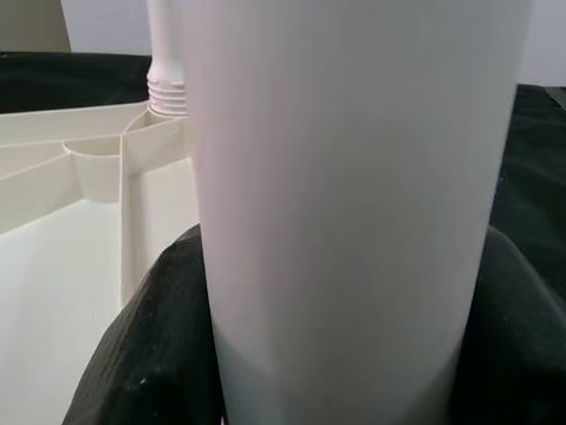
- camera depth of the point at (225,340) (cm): 6.4
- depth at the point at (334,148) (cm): 5.1
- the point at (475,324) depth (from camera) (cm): 6.2
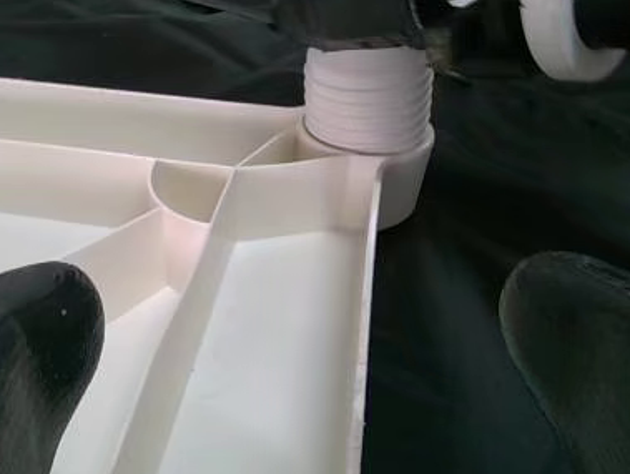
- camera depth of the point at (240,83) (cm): 38.3
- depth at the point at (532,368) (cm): 9.9
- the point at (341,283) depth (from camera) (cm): 24.5
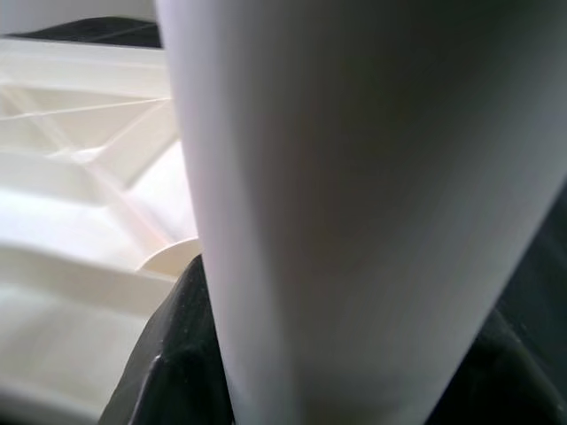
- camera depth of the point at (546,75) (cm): 4.5
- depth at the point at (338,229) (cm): 5.1
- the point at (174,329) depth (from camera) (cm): 6.1
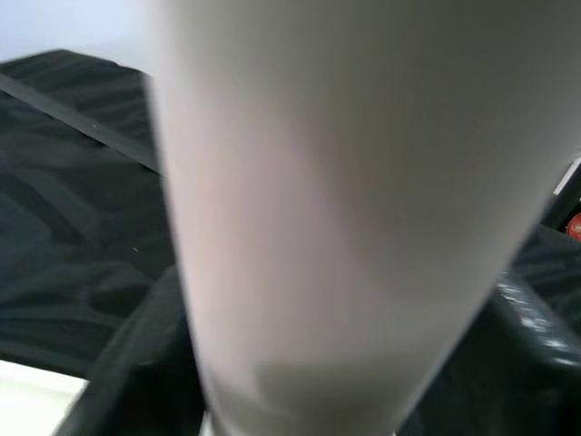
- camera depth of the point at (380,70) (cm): 4.7
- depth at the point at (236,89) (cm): 5.3
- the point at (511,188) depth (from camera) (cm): 8.0
